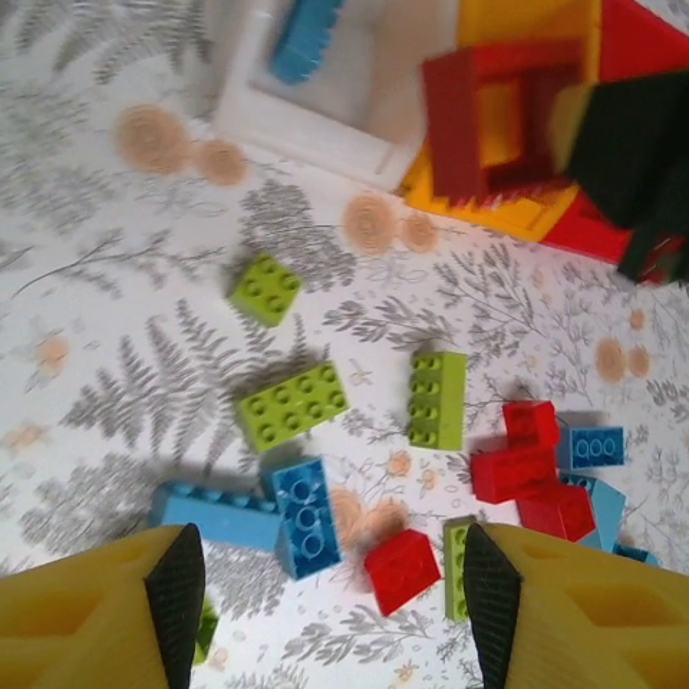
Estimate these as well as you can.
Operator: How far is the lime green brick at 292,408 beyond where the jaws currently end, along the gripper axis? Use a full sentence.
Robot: Only counting the approach direction, the lime green brick at 292,408 is forward of the fingertip plane by 20.5 centimetres.
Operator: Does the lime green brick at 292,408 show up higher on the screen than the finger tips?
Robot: Yes.
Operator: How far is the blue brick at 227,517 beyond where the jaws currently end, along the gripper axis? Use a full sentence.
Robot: Only counting the approach direction, the blue brick at 227,517 is forward of the fingertip plane by 15.1 centimetres.
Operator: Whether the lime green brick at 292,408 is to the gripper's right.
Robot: no
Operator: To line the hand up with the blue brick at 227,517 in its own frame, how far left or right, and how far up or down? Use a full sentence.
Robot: The alignment correction needed for the blue brick at 227,517 in the gripper's frame is 5.2 centimetres left and 13.4 centimetres down.
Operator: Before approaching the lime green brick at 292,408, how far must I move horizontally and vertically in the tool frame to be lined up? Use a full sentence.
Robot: In gripper coordinates, pointing the fingers straight at the lime green brick at 292,408 calls for a shift of 2.1 centimetres left and 10.2 centimetres down.
